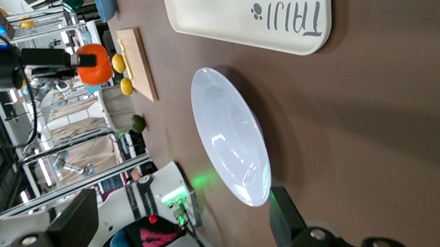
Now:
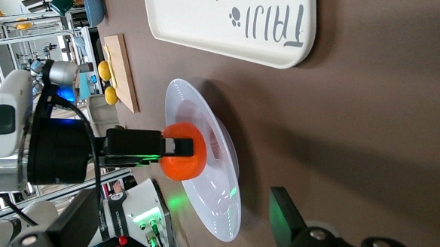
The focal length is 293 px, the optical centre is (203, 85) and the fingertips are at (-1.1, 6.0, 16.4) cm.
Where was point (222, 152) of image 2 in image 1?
[250, 129]
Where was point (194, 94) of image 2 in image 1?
[222, 80]
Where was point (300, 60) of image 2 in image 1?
[319, 47]
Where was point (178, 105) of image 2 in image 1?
[205, 91]
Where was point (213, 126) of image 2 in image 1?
[241, 108]
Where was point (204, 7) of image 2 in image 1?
[226, 3]
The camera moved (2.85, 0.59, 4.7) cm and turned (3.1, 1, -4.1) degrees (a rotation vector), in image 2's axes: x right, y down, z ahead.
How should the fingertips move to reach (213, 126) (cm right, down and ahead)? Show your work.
Same point in image 1: (241, 108)
Lens distortion: small
Without the rotation = (241, 108) rotated by (-3.1, -1, 4.1) degrees = (234, 126)
Parallax in x = 234 - 213 = 21 px
Pixels from centre = 234 - 203 = 31 px
Depth = (focal length * move right - pixels from centre * move ahead) / parallax = (293 * 2.85 - 31 * 4.7) / 21 = (835.05 - 145.7) / 21 = 689.35 / 21 = 32.8 cm
Right of the camera = (x - centre x) * depth / focal length = (213 - 203) * 32.8 / 293 = 1.1 cm
Down from the camera = (y - centre y) * depth / focal length = (126 - 85) * 32.8 / 293 = 4.6 cm
Offset = (right, down, depth) - fingertips = (1.1, 4.6, 32.8) - (-1.1, 6.0, 16.4) = (2.2, -1.4, 16.4) cm
Between the fingers? no
